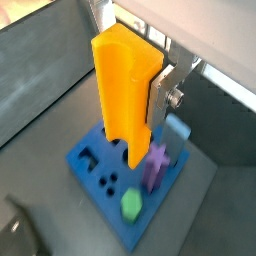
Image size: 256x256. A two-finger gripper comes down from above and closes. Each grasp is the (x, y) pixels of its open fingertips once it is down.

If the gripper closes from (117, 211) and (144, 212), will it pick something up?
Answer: Yes

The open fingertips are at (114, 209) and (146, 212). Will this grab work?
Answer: Yes

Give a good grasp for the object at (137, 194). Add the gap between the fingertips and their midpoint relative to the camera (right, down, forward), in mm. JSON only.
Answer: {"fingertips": [[116, 203], [145, 212]], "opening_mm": 61, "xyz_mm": [12, 126, 326]}

